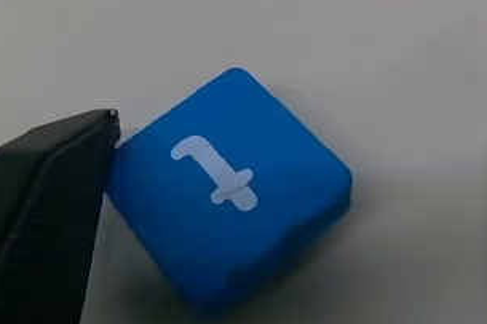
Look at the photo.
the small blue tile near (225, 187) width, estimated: 1.2in
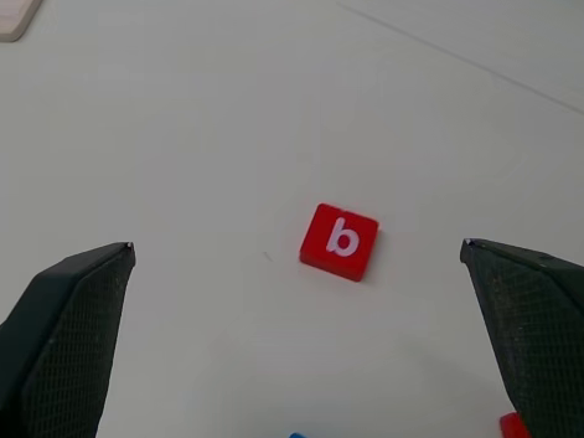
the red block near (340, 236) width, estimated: 1.1in
